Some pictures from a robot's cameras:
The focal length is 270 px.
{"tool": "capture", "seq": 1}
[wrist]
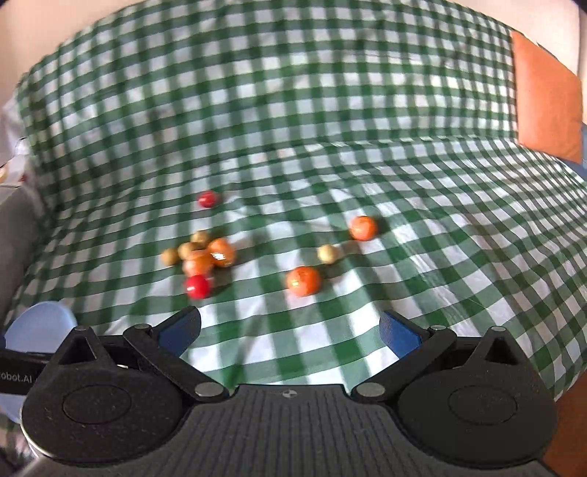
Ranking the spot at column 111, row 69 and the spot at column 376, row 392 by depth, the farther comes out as the spot at column 111, row 69.
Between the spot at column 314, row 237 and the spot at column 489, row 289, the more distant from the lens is the spot at column 314, row 237.
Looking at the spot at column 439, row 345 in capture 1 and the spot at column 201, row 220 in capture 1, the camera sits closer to the spot at column 439, row 345 in capture 1.
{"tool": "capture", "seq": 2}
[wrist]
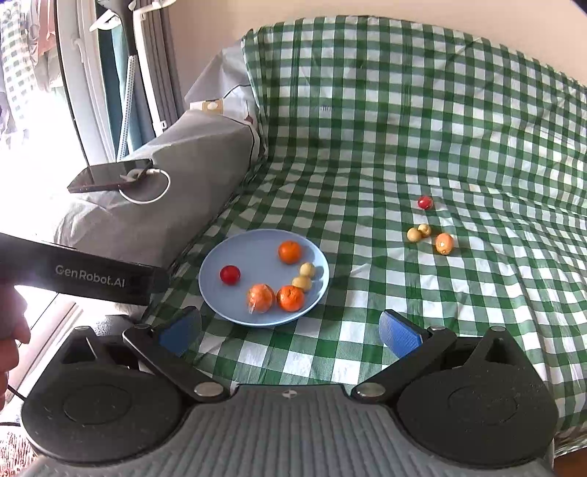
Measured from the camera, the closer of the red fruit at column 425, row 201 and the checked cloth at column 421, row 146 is the red fruit.
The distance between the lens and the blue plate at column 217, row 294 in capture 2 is 39 cm.
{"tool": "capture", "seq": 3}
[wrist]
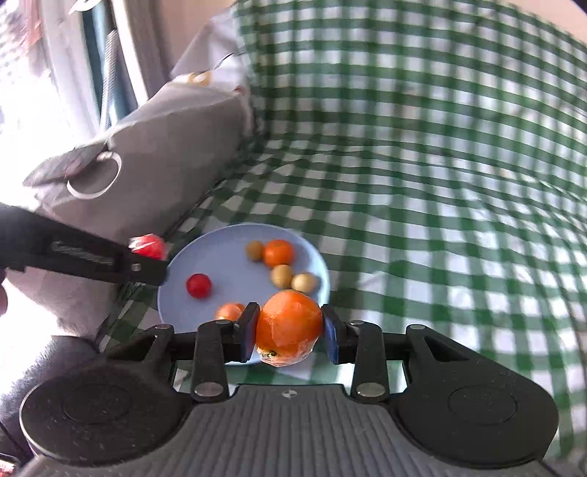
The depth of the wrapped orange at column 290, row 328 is 12 cm.
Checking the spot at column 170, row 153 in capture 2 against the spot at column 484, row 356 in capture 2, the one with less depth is the spot at column 484, row 356 in capture 2.
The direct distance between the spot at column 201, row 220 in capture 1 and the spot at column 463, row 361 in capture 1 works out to 42 cm.
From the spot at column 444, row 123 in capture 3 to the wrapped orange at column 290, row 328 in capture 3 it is 59 cm.
